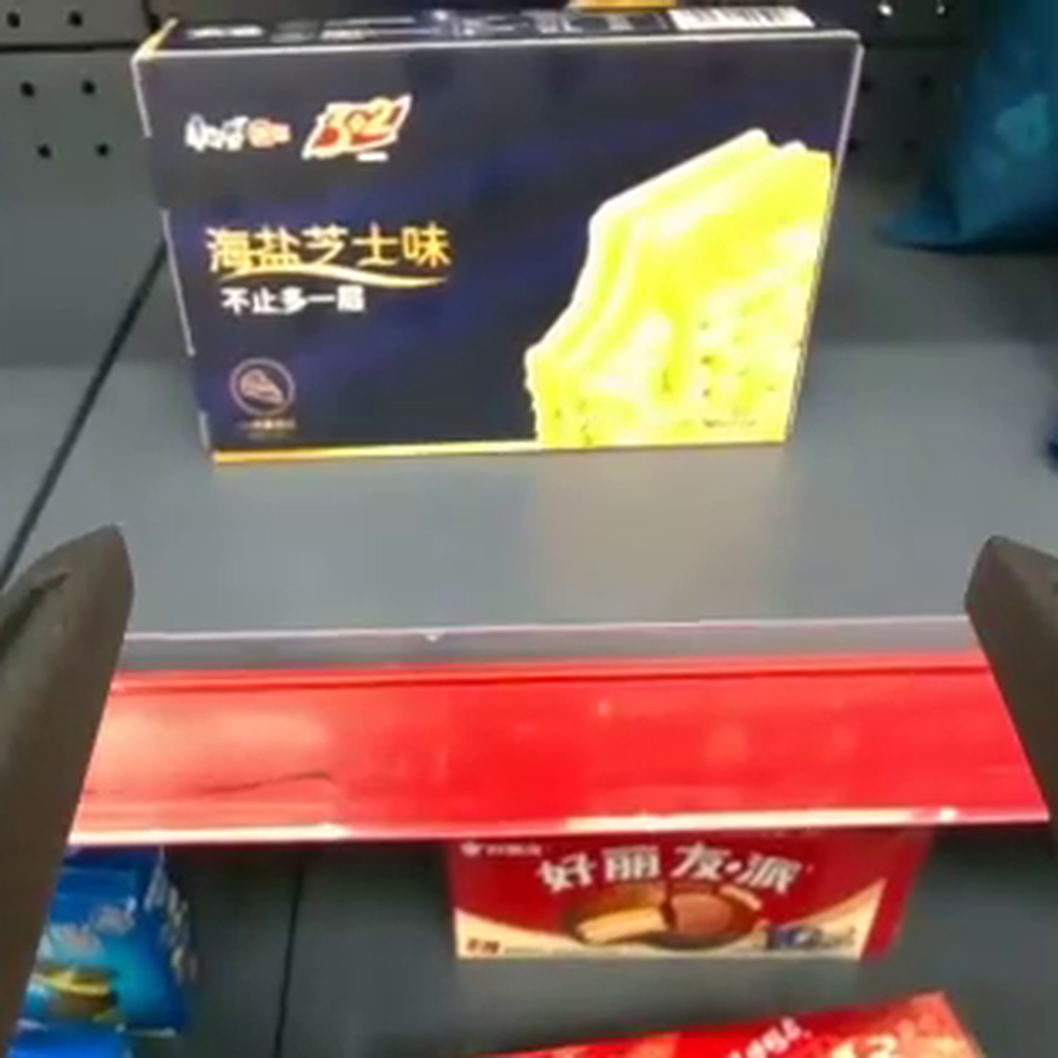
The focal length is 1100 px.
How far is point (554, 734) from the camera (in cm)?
25.8
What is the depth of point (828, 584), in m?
0.274
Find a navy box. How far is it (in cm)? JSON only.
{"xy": [503, 225], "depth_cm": 29.3}
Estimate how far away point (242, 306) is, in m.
0.299
